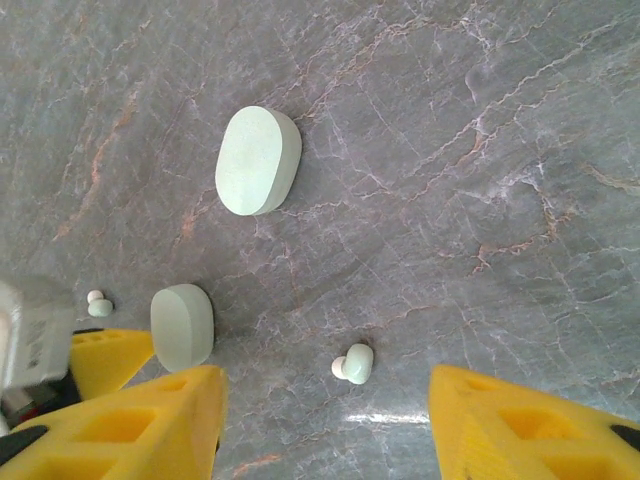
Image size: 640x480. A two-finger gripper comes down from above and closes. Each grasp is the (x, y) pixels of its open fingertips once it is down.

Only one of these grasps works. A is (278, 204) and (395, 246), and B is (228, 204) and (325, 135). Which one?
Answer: B

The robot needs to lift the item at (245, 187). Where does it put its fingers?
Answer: [[217, 145], [321, 201]]

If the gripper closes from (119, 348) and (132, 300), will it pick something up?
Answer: No

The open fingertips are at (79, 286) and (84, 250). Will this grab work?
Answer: No

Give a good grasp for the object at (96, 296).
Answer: [[100, 319], [106, 284]]

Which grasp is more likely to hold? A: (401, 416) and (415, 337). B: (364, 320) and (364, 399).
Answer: B

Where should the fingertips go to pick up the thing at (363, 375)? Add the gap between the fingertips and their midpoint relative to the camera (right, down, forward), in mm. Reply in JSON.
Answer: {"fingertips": [[356, 391], [357, 325]], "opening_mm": 39, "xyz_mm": [18, 68, 215]}

